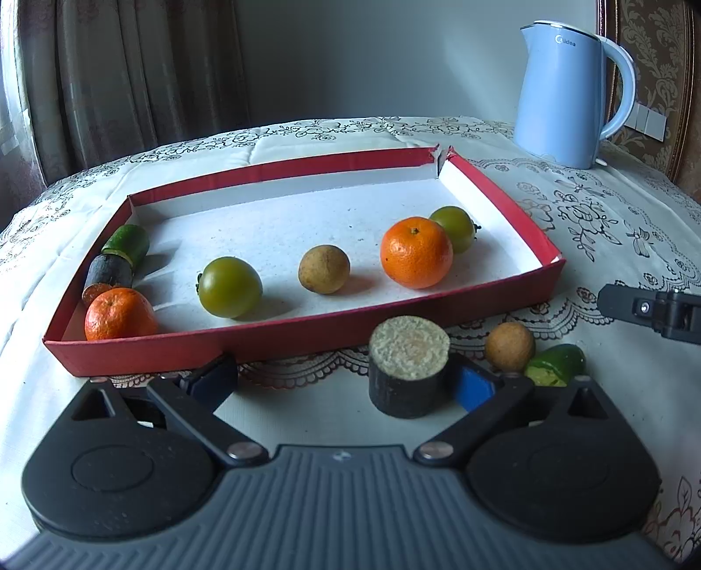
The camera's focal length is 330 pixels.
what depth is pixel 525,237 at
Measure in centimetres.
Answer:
20.2 cm
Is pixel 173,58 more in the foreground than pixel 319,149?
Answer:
no
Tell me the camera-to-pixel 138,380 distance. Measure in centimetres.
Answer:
15.0 cm
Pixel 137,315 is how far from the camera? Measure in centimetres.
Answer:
15.0 cm
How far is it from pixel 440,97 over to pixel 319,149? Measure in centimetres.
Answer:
73.3 cm
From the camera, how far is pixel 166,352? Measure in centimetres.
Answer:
14.0 cm
